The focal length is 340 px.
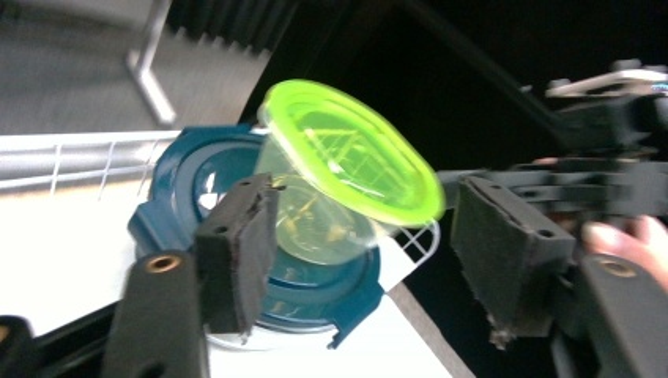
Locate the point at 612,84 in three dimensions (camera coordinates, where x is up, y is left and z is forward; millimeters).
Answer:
(68, -181, 221)

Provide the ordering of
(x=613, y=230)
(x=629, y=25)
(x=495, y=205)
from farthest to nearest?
(x=629, y=25)
(x=613, y=230)
(x=495, y=205)

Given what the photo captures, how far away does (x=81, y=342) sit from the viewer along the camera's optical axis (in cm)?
6.1

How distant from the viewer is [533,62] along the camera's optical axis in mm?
1001

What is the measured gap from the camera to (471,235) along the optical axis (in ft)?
0.310

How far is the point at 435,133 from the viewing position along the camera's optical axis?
1189 mm

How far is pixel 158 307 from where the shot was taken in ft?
0.188

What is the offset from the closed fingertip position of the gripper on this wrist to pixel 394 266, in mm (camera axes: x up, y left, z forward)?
(-73, -53, 239)

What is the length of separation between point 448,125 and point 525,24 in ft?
1.185

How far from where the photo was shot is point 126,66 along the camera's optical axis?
1.630m

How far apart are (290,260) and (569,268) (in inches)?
5.47

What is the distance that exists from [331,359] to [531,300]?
444mm

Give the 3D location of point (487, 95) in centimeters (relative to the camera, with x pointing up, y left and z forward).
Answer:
(29.7, -48.4, 107.5)

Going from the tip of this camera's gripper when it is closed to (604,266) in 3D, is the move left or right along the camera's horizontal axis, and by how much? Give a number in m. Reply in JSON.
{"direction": "right", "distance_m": 0.041}

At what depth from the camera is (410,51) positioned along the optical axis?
122.2cm

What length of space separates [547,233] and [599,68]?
3.695 ft

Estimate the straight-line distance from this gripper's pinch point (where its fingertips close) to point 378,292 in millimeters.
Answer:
114

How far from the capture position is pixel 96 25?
67.42 inches

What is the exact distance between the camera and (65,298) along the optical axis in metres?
0.333

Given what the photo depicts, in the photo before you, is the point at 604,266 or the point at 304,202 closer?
the point at 604,266

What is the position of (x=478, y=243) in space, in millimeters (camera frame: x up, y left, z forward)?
(-14, -39, 91)

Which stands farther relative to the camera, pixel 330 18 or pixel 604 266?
pixel 330 18

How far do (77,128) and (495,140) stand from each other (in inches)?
57.81

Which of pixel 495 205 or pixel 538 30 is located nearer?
pixel 495 205

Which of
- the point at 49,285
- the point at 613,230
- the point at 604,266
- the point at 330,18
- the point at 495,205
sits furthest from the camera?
the point at 330,18

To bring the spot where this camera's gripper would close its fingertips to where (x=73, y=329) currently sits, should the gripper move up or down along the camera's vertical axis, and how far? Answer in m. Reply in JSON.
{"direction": "down", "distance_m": 0.018}

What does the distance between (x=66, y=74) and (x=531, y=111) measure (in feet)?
5.720
